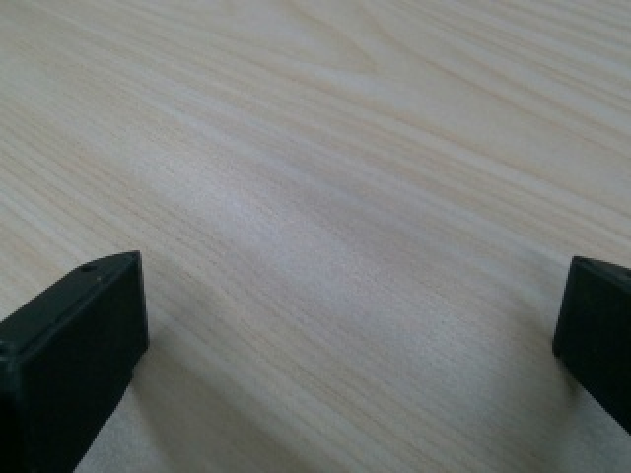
What is the direct line distance between the point at (488,127) and the point at (294,103)? (in inches)
My estimate is 2.3 in.
Estimate how far from the lens the point at (277,280) is. (in inches)
Approximately 4.2 in.
Depth estimate for the point at (247,300), please. (in inches)
4.1 in or so.
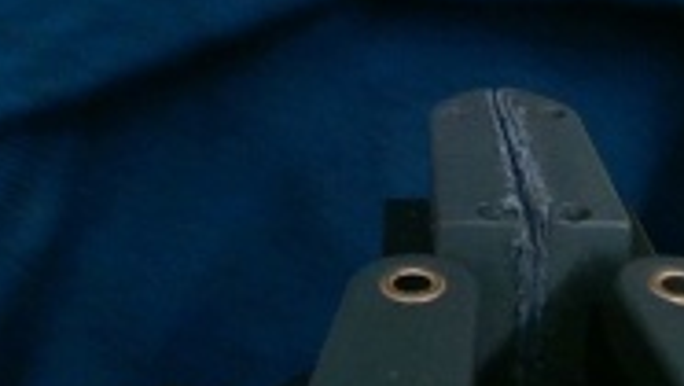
What is the direct line distance between the point at (130,82) and the point at (538,295)? (in inches)
My estimate is 5.3 in.
Estimate how far from the lens the point at (130,82) is. (in inches)
Approximately 7.5 in.
Depth estimate for the point at (215,115), please. (in inches)
7.7 in or so.
